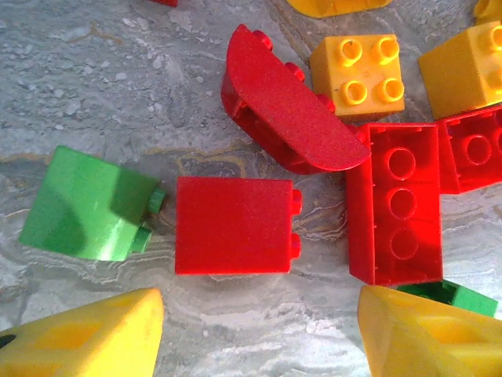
Prompt: If sunlight bounced off a mirror at the green lego at pixel (x=91, y=204) and landed on the red plastic brick at pixel (x=234, y=221), which way in the frame would the reflected light travel, right or left?
Response: Right.

Prompt: Which way should the gripper drift, left or right, to steer clear of the green lego at pixel (x=91, y=204)?
Response: Right.

